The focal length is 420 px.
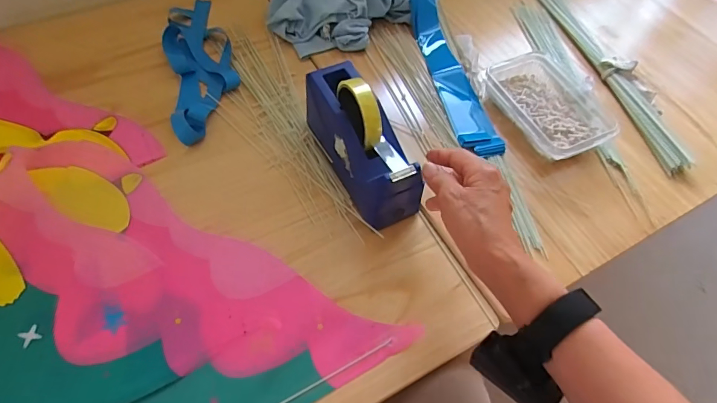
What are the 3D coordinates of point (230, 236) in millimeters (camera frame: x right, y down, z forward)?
(-155, 43, 500)

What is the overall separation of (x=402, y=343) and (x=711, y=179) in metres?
0.495

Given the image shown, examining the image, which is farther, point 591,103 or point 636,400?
point 591,103

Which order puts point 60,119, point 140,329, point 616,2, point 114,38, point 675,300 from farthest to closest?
point 675,300 → point 616,2 → point 114,38 → point 60,119 → point 140,329

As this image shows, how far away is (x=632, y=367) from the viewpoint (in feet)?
0.860

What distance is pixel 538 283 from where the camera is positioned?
30.8 centimetres

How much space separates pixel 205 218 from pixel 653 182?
0.602 metres

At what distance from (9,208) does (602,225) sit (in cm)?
73.3

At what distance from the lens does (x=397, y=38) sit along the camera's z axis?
711 millimetres

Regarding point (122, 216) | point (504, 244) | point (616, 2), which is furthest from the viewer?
point (616, 2)

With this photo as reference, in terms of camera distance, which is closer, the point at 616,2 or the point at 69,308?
the point at 69,308

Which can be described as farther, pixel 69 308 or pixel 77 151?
pixel 77 151

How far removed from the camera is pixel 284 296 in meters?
0.466

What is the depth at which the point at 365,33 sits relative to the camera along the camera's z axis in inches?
26.68

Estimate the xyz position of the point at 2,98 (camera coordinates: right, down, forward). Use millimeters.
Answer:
(-520, -150, 605)

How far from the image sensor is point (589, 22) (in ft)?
2.497

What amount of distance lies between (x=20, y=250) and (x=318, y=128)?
1.251 ft

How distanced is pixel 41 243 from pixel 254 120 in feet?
0.993

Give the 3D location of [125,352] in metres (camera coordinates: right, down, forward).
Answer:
(-0.245, 0.159, 0.429)

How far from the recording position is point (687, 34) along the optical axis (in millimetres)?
735

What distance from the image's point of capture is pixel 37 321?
1.447 feet

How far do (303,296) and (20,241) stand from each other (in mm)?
338

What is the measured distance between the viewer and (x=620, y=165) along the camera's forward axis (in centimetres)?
58.1
